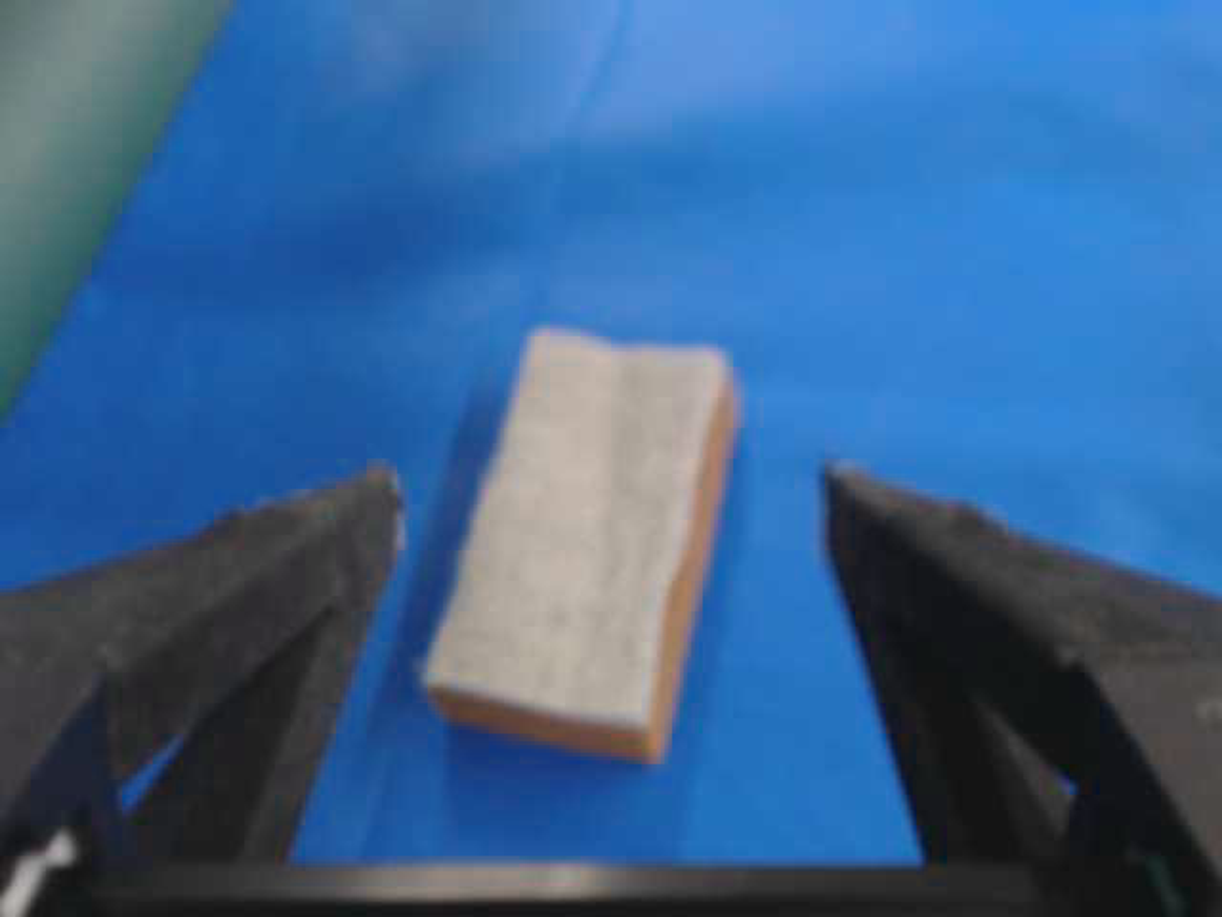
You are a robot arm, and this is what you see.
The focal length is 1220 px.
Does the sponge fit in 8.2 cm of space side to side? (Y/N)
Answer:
Y
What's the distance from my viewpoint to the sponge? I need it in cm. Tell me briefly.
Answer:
It's 27.9 cm away.
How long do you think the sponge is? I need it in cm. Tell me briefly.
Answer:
It's 10.0 cm long.
